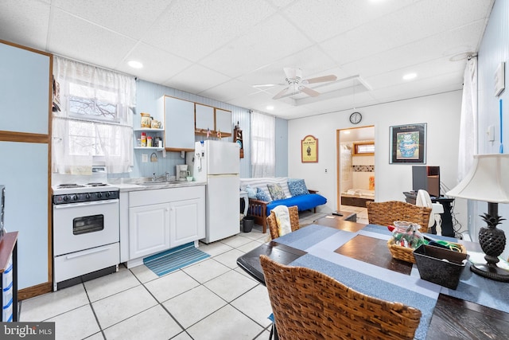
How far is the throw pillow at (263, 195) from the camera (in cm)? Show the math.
Opposite edges: (256, 194), (271, 199)
Actual span ≈ 33.8 cm
Span in pixels = sqrt((271 - 256)^2 + (199 - 194)^2) = 16 px
Focal length ≈ 220 px
Depth = focal length * actual span / span in pixels = 220 * 33.8 / 16 = 464.7 cm
